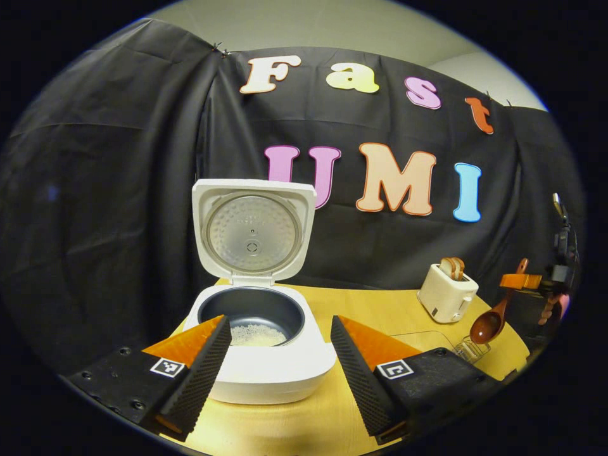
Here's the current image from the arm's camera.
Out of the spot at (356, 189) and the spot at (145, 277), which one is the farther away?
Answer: spot at (356, 189)
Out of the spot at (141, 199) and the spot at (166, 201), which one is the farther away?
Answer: spot at (166, 201)
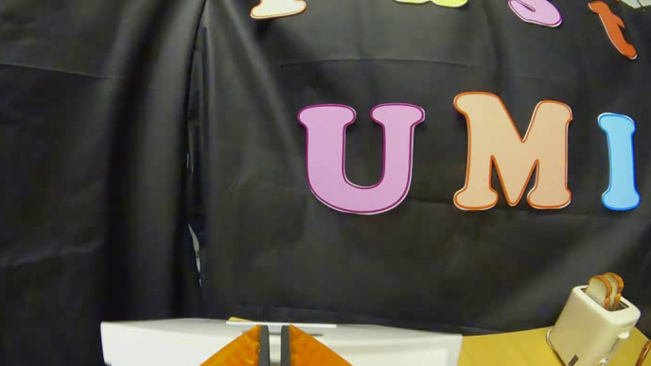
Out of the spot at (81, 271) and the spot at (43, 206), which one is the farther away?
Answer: spot at (81, 271)
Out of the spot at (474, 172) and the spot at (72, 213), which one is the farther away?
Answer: spot at (474, 172)
